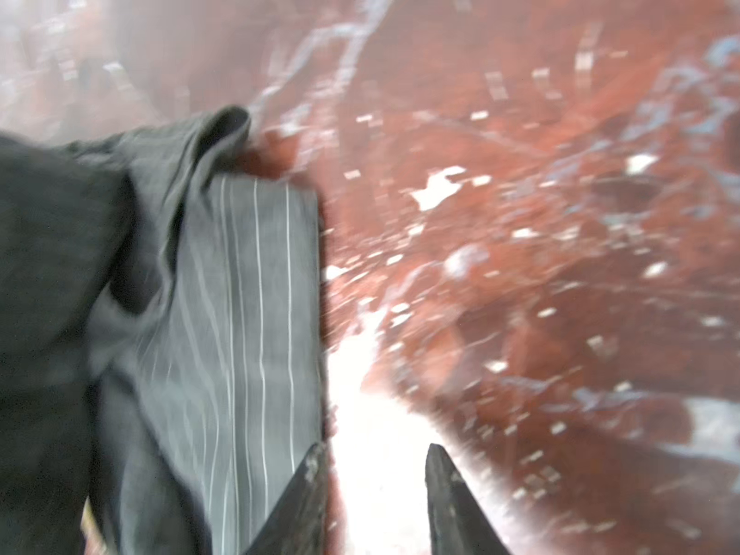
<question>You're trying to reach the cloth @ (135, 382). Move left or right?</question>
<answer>Hmm, left.</answer>
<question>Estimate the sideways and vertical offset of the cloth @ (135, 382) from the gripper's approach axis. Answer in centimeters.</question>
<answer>Go 13.0 centimeters left and 3.9 centimeters down.</answer>
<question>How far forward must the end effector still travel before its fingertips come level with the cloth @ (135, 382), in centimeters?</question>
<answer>7.1 centimeters ahead.</answer>
